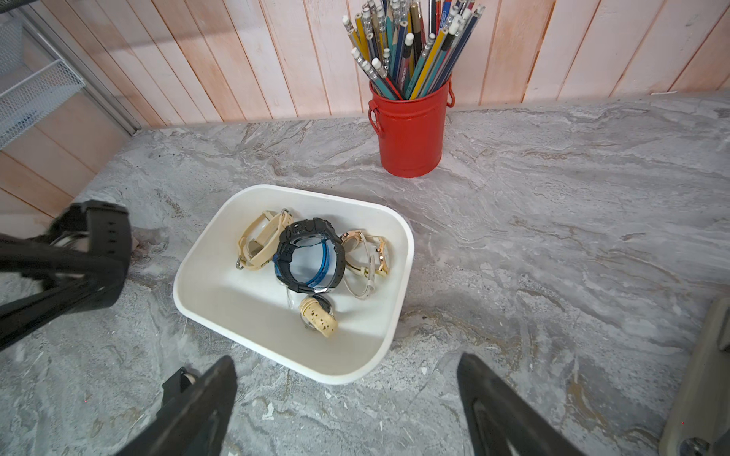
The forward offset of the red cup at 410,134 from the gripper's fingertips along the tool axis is 273 mm.
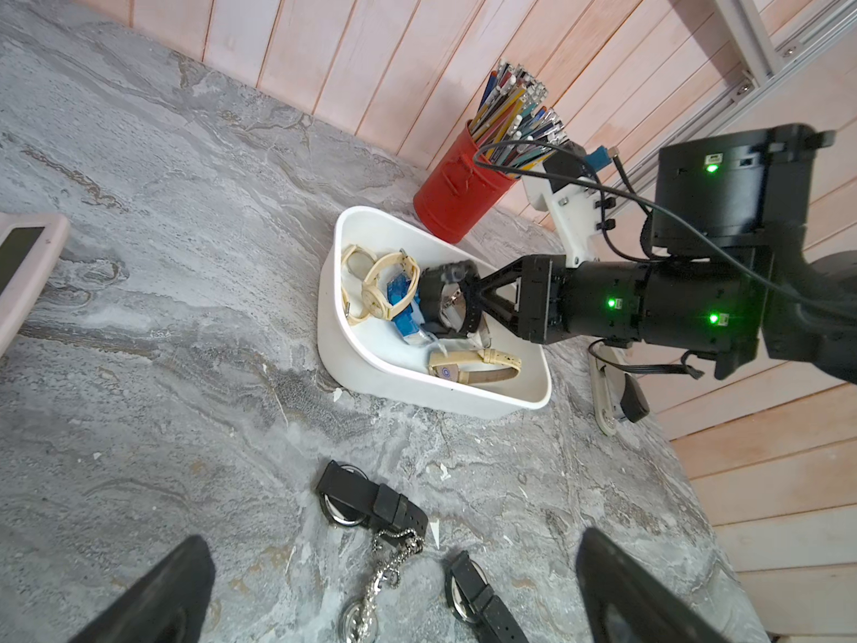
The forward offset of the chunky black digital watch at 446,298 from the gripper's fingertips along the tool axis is 264 mm.
